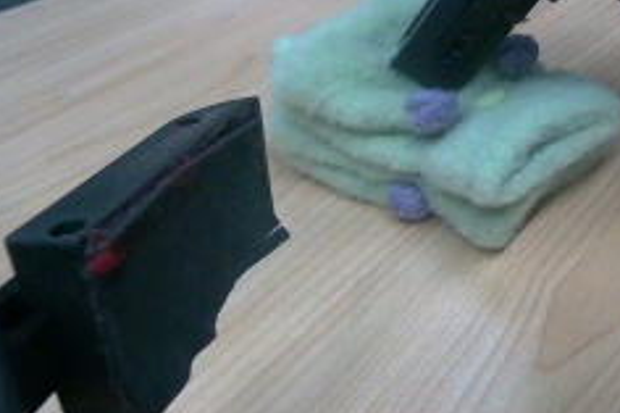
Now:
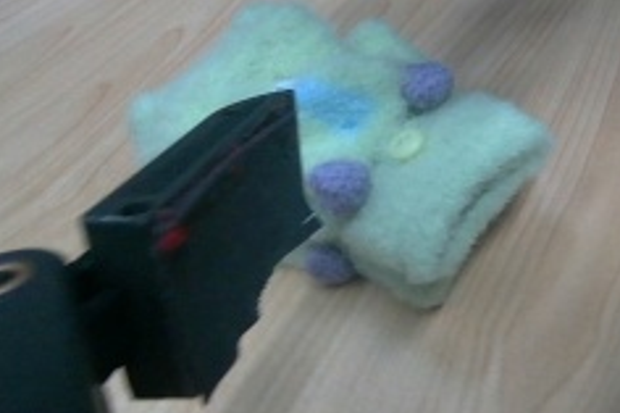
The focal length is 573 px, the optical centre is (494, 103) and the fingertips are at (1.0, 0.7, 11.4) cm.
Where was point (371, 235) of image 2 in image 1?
[447, 160]
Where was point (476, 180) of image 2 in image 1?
[547, 122]
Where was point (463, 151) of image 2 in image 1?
[539, 102]
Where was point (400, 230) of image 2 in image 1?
[472, 154]
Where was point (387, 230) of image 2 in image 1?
[461, 155]
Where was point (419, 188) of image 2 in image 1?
[495, 124]
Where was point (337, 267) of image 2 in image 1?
[414, 202]
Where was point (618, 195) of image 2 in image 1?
out of view
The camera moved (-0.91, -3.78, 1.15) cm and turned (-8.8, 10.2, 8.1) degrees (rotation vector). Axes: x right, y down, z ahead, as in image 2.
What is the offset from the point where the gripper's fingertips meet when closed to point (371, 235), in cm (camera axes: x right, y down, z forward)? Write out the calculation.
Match in image 1: (447, 160)
Lens distortion: small
Without the rotation = (447, 160) rotated by (8.8, -10.2, -8.1) degrees = (345, 86)
Parallax in y = 86 - 235 = -149 px
Pixels from centre = 86 - 103 = -17 px
Depth = (focal length · move down - pixels from centre · move ahead) / parallax = (573 · (-3.78) - (-17) · 1.15) / (-149) = (-2165.94 - (-19.55)) / (-149) = -2146.39 / (-149) = 14.4 cm
Right of the camera = (x - centre x) · depth / focal length = (371 - 494) · 14.4 / 573 = -3.1 cm
Down from the camera = (y - centre y) · depth / focal length = (235 - 103) · 14.4 / 573 = 3.3 cm
From the fingertips = (right, down, depth) - fingertips = (-3.1, 3.3, 14.4) - (1.0, 0.7, 11.4) = (-4.1, 2.6, 3.0) cm
Is that point where the fingertips would close? no
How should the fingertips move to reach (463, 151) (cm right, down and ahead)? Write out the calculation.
Match in image 1: (539, 102)
Lens distortion: small
Without the rotation = (539, 102) rotated by (8.8, -10.2, -8.1) degrees = (430, 14)
Parallax in y = 14 - 151 = -137 px
Pixels from centre = 14 - 103 = -89 px
Depth = (focal length · move down - pixels from centre · move ahead) / parallax = (573 · (-3.78) - (-89) · 1.15) / (-137) = (-2165.94 - (-102.35)) / (-137) = -2063.59 / (-137) = 15.1 cm
Right of the camera = (x - centre x) · depth / focal length = (463 - 494) · 15.1 / 573 = -0.8 cm
Down from the camera = (y - centre y) · depth / focal length = (151 - 103) · 15.1 / 573 = 1.3 cm
From the fingertips = (right, down, depth) - fingertips = (-0.8, 1.3, 15.1) - (1.0, 0.7, 11.4) = (-1.8, 0.6, 3.7) cm
Is that point where the fingertips would close? no
